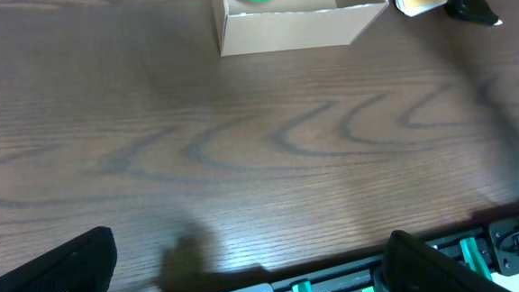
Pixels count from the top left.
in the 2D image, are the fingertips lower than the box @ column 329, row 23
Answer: Yes.
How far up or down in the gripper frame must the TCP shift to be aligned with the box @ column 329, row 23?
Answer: Around 4.5 cm up, I think.
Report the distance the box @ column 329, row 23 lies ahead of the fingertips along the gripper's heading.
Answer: 30.1 cm ahead.
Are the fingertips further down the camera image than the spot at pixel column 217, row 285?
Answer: No.
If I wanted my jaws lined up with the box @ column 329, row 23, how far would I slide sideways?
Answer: Roughly 9.6 cm to the right.
